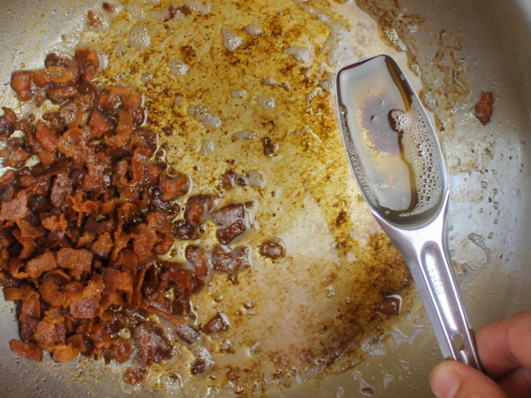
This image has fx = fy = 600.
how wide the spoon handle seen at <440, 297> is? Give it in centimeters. 1.4
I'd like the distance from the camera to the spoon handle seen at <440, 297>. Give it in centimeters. 22.0
